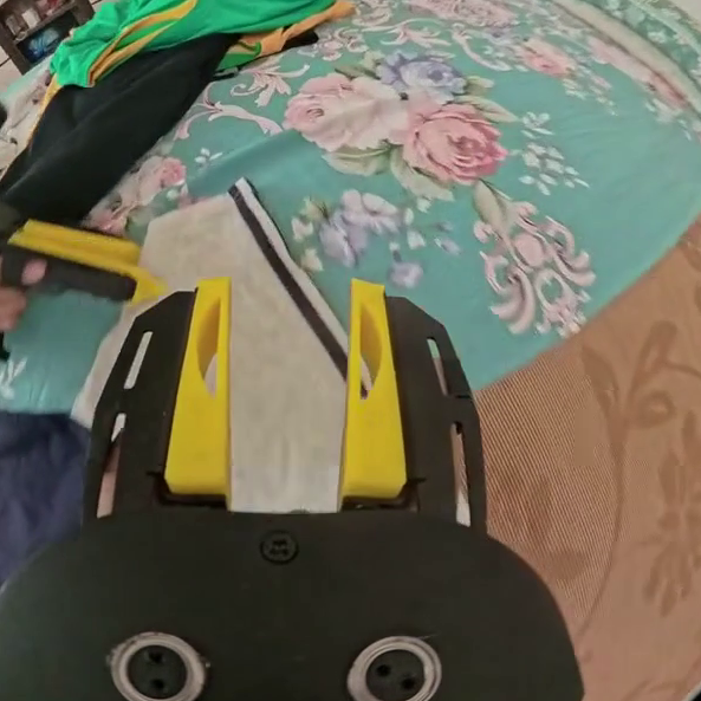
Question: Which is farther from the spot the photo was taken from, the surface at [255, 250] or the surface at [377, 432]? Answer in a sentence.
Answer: Of the surface at [255, 250] and the surface at [377, 432], the one with the larger depth is the surface at [255, 250].

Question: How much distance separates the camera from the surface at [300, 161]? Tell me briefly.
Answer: The surface at [300, 161] is at a depth of 0.284 m.

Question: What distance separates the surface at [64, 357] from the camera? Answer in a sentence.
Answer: From the lens, the surface at [64, 357] is about 0.227 m away.

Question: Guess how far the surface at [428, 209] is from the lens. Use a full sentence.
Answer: The distance between the camera and the surface at [428, 209] comes out to 0.274 m.

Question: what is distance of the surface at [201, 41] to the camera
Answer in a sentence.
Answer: Along the camera's viewing axis, the surface at [201, 41] is 0.291 m out.

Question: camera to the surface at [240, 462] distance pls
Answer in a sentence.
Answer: The camera is separated from the surface at [240, 462] by 0.214 m.

